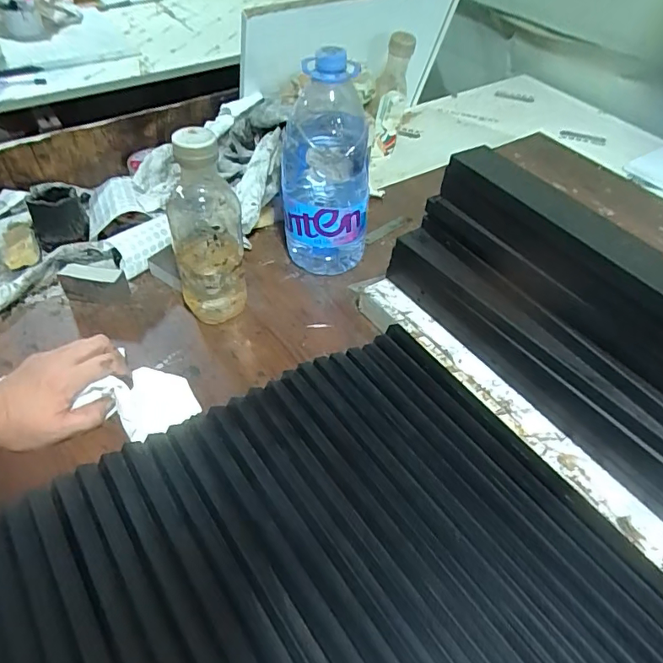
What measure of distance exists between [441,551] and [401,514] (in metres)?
0.039

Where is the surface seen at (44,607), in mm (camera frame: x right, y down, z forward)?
(-198, 190, 341)

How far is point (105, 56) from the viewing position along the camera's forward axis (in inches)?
41.72

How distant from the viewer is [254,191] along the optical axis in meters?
0.619

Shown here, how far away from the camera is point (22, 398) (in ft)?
1.426

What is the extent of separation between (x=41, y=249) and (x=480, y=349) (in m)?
0.562

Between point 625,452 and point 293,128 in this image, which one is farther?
point 293,128

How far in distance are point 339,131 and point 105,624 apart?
46.5cm

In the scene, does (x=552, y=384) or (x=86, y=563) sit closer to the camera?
(x=86, y=563)

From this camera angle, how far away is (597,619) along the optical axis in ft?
1.132

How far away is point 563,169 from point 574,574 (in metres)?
0.643

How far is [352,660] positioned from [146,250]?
0.484 m

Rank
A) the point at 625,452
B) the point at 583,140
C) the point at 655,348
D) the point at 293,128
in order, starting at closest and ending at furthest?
1. the point at 655,348
2. the point at 625,452
3. the point at 293,128
4. the point at 583,140

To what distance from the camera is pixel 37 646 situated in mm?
327

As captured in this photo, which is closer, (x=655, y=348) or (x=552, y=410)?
(x=655, y=348)

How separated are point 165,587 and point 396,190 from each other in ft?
2.005

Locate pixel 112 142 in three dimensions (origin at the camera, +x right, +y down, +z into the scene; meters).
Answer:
(-0.329, -0.285, 0.745)

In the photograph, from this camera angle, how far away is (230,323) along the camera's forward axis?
569 millimetres

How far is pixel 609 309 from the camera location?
36.9cm

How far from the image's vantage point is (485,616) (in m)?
0.345

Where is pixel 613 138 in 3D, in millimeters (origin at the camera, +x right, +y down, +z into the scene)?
(499, -341, 876)

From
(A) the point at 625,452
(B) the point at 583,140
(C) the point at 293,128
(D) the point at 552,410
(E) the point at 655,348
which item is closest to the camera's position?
(E) the point at 655,348

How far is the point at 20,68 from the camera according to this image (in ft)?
3.369
